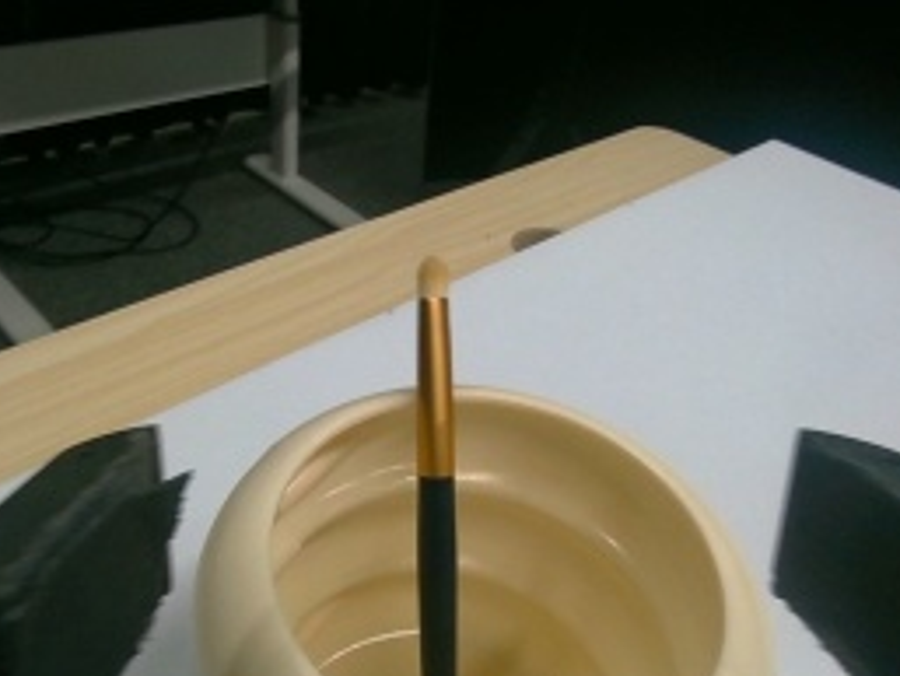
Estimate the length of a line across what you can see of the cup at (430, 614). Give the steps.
Actual span: about 9.6 cm
Endpoints: (197, 614), (765, 614)
Span in pixels = 765 - 197 = 568 px
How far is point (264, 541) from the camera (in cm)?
12.9
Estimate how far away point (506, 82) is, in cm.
147.2
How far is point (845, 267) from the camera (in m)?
0.435
